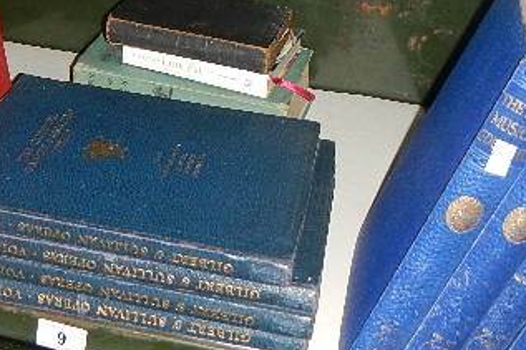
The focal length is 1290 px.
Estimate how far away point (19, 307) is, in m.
0.827
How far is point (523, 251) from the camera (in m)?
0.731
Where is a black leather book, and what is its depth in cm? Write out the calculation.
Position in the image: (201, 27)
Edges: (108, 14), (292, 38)
Apparent span = √((292 - 108)² + (38 - 14)²) = 186 px
Actual span ≈ 14.1 cm
Distance from the camera = focal length · actual span / apparent span = 1290 · 14.1 / 186 = 97.8 cm
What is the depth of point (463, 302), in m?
0.748
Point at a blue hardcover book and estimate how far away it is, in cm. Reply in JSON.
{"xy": [453, 171], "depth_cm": 72.3}
